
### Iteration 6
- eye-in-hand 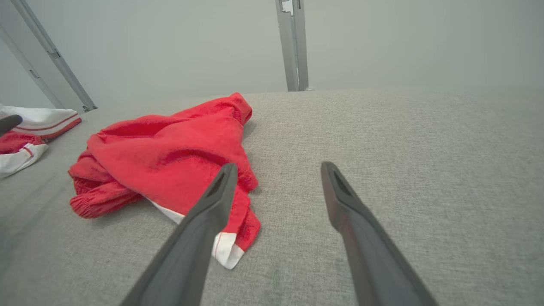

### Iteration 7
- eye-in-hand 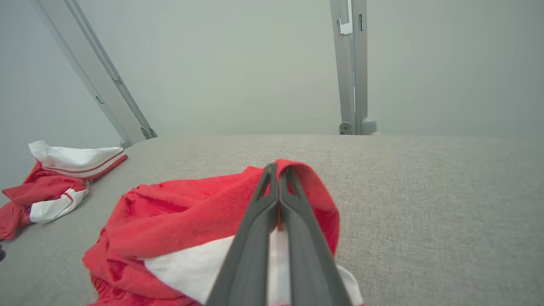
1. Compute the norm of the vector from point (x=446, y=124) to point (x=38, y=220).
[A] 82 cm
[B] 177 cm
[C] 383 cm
A
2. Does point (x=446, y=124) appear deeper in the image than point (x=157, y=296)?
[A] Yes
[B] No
A
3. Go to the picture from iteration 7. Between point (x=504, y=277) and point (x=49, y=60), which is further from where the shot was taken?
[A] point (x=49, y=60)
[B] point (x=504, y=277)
A
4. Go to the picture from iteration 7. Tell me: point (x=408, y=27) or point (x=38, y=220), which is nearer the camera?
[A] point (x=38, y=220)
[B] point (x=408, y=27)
A
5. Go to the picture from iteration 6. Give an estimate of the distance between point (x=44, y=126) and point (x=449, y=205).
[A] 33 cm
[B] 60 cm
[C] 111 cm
B
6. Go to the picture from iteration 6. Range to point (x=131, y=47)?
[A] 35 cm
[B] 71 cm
B
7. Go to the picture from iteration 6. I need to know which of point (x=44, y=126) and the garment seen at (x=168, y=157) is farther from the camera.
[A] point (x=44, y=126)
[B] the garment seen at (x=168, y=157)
A
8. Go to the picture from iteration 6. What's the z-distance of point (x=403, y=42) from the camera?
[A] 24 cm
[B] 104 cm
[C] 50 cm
C
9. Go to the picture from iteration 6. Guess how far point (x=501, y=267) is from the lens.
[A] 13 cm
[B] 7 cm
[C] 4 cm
A
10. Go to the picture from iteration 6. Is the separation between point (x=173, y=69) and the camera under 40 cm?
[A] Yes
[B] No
B
